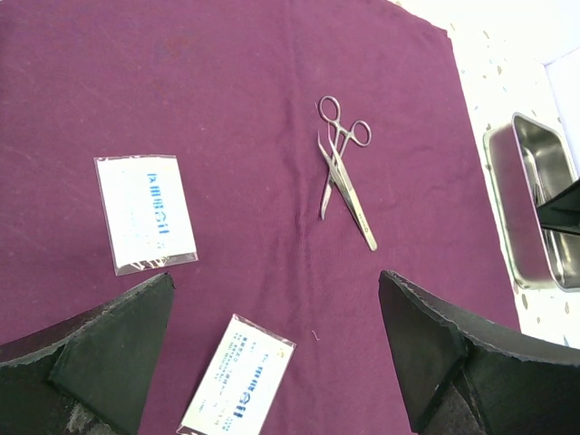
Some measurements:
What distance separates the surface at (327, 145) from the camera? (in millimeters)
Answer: 316 millimeters.
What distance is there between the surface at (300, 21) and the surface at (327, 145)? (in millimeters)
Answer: 129 millimeters.
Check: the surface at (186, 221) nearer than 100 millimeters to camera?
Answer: No.
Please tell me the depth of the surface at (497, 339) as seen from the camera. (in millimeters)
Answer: 78 millimeters.
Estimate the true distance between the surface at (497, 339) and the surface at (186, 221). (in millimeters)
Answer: 191 millimeters.
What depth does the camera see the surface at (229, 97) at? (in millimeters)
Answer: 271 millimeters.
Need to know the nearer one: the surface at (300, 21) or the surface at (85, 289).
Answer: The surface at (85, 289).
